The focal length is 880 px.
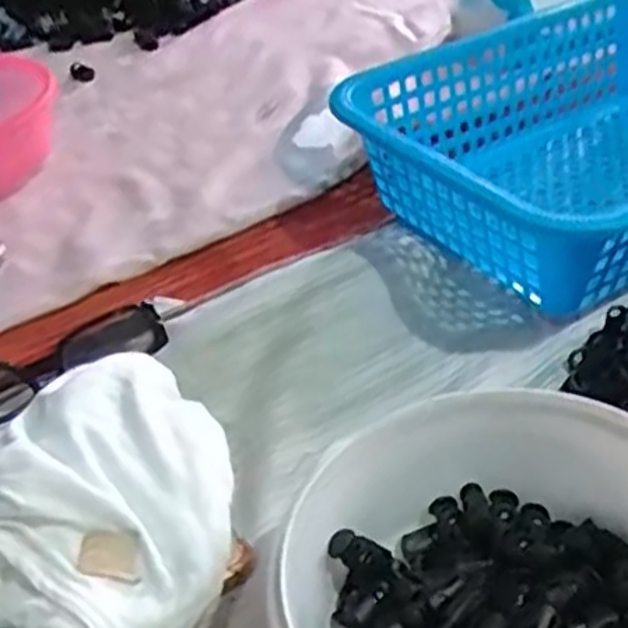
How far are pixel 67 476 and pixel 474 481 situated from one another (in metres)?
0.167

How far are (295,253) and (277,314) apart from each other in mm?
85

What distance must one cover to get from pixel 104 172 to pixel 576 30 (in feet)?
1.207

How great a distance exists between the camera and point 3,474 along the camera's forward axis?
1.157 feet

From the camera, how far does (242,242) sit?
23.00 inches

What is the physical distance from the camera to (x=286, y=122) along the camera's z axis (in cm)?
72.3

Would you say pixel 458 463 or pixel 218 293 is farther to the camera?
pixel 218 293

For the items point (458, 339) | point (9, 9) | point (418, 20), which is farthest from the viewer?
point (9, 9)

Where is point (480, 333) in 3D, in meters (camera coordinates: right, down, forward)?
(0.093, 0.011, 0.487)

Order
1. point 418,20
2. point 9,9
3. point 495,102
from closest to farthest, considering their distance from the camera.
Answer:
point 495,102 < point 418,20 < point 9,9

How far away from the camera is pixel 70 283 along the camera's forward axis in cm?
57.8

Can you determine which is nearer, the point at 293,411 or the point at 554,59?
the point at 293,411

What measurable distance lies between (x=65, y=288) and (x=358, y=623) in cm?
32.7

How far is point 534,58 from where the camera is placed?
61.7 centimetres

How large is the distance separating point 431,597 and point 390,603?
17 millimetres

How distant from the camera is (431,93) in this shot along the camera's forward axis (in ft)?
1.888

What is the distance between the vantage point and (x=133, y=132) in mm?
729

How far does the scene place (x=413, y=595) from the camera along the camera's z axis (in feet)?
1.068

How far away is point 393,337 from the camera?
18.94 inches

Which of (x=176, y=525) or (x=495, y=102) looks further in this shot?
(x=495, y=102)

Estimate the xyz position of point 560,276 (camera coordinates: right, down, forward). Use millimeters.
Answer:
(126, -19, 449)

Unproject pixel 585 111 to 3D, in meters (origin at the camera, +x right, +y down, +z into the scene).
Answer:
(0.201, -0.149, 0.657)

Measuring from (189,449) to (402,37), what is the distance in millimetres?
575
